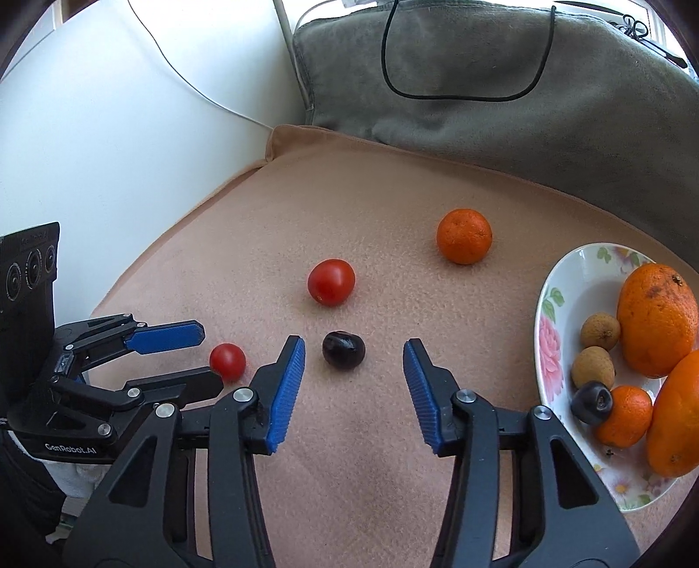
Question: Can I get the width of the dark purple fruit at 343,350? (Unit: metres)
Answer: 0.024 m

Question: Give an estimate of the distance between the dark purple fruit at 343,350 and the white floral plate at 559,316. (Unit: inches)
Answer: 5.0 in

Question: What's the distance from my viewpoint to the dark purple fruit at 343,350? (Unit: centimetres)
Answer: 14.3 cm

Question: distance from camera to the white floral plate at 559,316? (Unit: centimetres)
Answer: 11.8 cm

